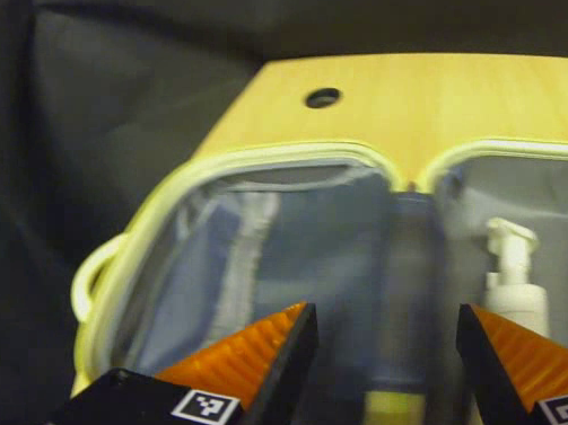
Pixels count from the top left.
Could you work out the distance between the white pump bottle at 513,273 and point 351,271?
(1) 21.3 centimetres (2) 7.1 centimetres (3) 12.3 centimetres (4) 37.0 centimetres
3
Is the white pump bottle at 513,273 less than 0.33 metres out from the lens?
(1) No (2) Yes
2
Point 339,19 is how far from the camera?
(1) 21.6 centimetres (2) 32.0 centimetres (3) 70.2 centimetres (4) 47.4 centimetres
4
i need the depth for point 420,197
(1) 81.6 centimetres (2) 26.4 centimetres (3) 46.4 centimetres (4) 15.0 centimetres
2
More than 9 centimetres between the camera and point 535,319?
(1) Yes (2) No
1
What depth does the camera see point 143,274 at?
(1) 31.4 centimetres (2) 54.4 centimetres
1
